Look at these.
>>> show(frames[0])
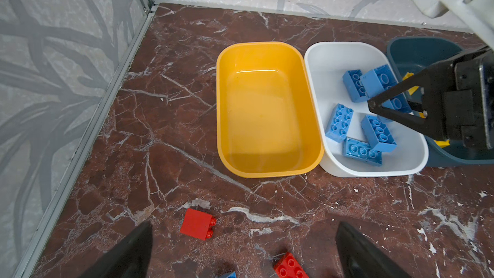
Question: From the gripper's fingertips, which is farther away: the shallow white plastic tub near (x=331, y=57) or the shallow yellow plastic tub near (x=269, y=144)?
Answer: The shallow white plastic tub.

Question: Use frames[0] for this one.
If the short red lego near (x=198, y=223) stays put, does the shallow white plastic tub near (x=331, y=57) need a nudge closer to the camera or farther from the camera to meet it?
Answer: Closer.

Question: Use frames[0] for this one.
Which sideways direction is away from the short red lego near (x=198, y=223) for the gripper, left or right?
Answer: Right.

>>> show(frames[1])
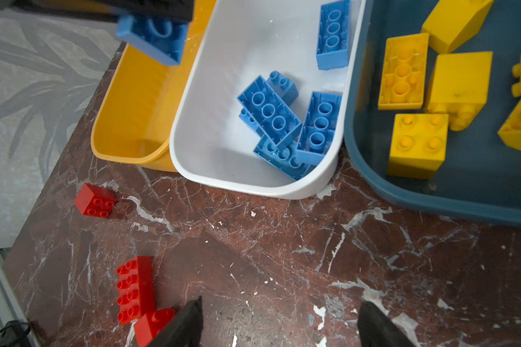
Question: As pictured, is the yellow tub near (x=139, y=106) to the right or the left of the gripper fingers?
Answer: Left.

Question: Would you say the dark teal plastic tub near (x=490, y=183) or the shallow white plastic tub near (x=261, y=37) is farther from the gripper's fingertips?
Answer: The shallow white plastic tub.

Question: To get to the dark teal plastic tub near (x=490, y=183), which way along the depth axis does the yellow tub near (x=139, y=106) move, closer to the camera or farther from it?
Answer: Closer.

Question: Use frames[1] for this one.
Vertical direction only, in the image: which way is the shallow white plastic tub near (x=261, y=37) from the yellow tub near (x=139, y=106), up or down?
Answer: Up.

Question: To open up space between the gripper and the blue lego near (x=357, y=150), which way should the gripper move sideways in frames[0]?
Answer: Left.

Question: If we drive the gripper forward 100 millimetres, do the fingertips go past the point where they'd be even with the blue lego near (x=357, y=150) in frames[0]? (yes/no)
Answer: No.

